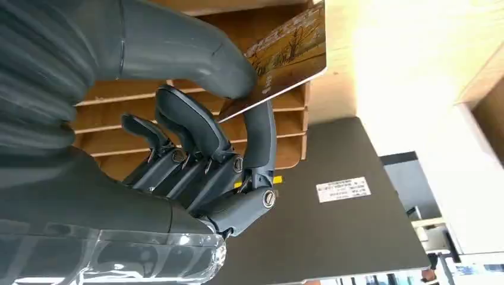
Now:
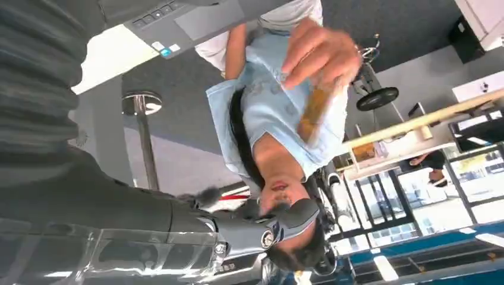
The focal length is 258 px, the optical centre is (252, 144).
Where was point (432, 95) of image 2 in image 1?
[429, 199]
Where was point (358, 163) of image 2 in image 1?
hidden
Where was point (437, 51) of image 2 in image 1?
hidden
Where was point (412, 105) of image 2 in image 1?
[410, 207]
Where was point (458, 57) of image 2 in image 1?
hidden
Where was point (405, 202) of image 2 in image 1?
out of view
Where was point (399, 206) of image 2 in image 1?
out of view
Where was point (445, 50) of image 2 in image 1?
hidden
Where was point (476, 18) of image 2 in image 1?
[457, 238]
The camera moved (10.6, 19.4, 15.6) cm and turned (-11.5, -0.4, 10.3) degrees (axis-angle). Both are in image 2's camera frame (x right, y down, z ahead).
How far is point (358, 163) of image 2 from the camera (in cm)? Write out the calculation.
Match in image 1: hidden, so can't triangulate
Depth ≈ 276.3 cm
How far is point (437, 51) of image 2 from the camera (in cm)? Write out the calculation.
Match in image 1: hidden, so can't triangulate
Depth ≈ 267.7 cm
